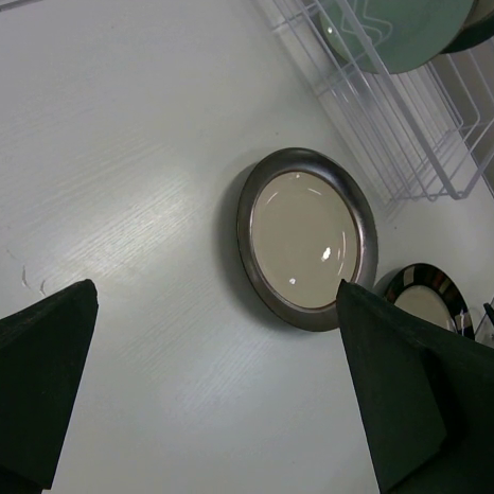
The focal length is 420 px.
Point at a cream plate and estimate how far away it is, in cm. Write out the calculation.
Location: (304, 234)
Edges: (286, 173), (323, 306)
Apparent span = sqrt((323 - 286)**2 + (306 - 173)**2) = 138 px
True span ~ 16.8 cm
Depth = focal length * true span / apparent span = 420 * 16.8 / 138 = 51.1 cm
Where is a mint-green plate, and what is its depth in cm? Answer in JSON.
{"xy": [426, 16], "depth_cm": 53.8}
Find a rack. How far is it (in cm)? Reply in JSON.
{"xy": [431, 118], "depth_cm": 73.2}
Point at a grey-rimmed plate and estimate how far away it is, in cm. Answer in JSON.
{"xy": [292, 160], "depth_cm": 50.4}
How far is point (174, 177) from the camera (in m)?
0.443
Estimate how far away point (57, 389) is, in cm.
11.7
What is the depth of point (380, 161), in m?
0.632
